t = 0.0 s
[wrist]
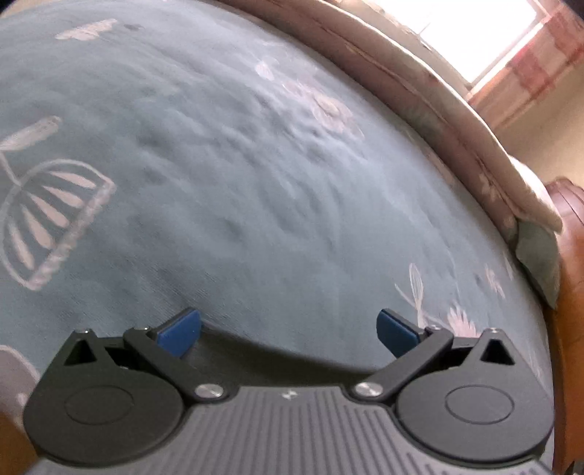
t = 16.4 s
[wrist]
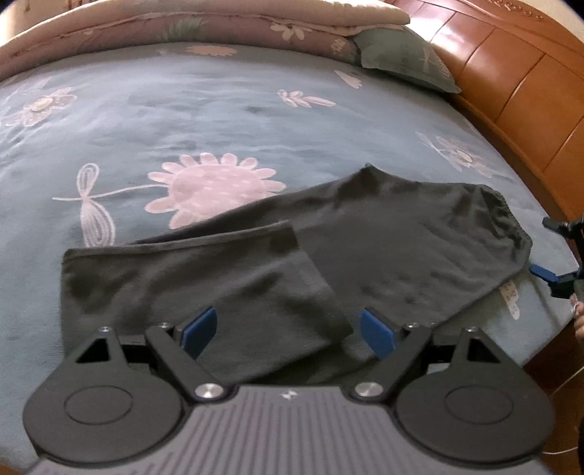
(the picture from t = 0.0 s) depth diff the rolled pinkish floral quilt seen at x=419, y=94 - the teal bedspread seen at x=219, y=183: 508 mm
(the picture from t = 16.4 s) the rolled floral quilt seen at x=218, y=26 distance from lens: 633 mm
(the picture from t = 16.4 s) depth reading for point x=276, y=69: 560 mm
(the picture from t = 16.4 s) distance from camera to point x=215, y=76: 471 mm
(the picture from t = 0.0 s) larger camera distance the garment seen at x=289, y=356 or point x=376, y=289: Point x=376, y=289
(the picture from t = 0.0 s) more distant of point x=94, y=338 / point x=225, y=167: Point x=225, y=167
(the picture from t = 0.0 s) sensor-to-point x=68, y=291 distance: 121 mm
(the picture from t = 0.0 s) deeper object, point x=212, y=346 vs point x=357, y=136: Point x=357, y=136
